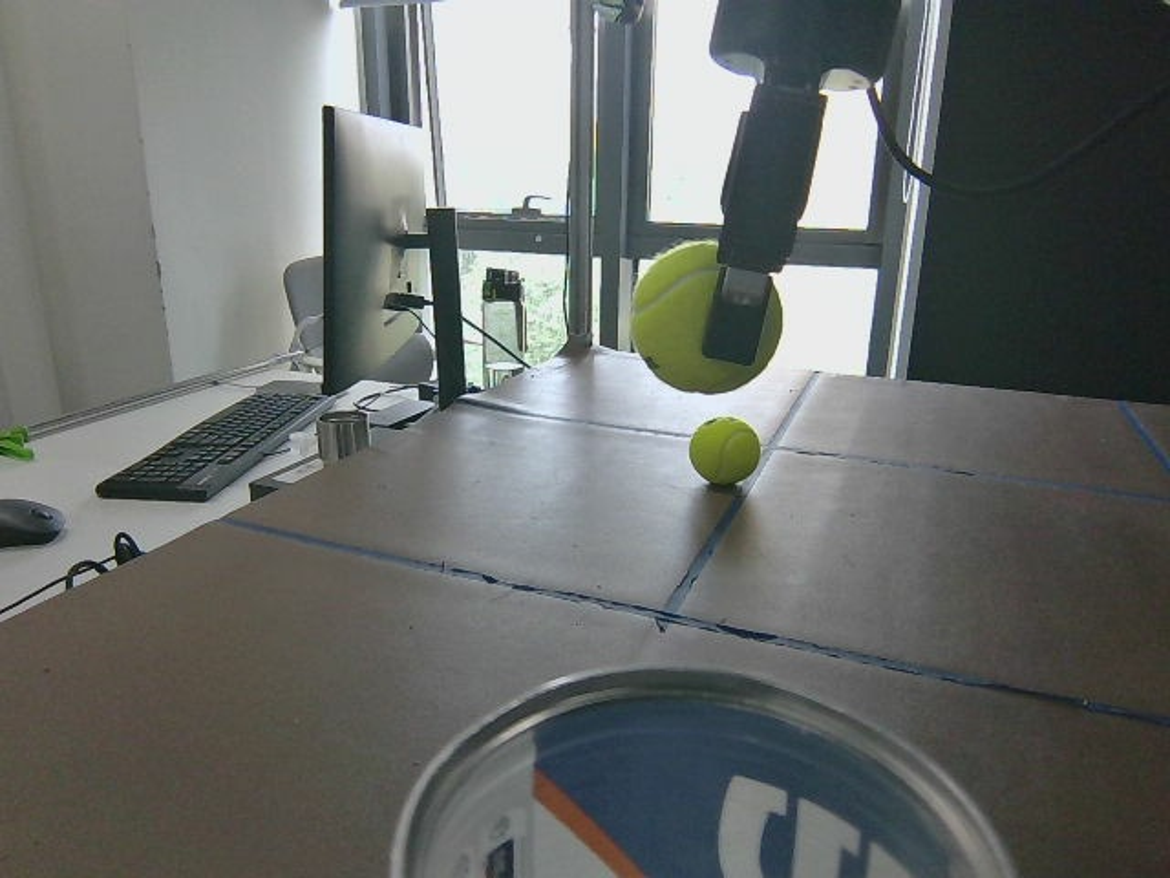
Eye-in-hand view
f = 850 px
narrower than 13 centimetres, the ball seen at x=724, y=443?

yes

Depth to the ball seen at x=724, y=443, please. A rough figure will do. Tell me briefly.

80 centimetres from the camera.

